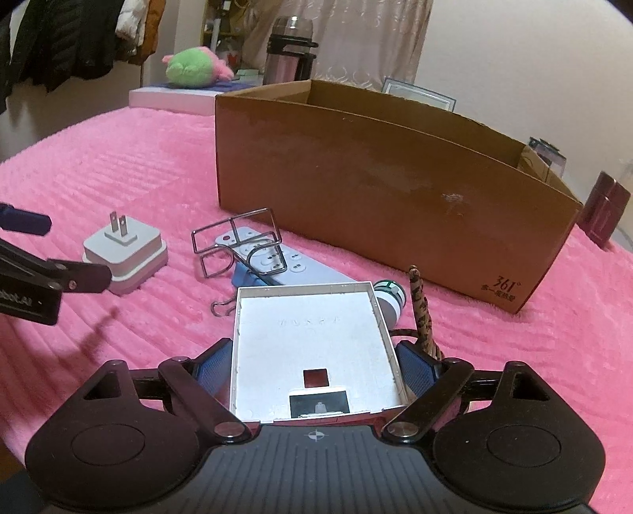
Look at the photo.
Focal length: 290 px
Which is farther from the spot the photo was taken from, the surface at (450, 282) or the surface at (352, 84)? surface at (352, 84)
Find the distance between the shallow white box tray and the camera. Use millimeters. 142
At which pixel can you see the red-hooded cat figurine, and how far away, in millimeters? not visible
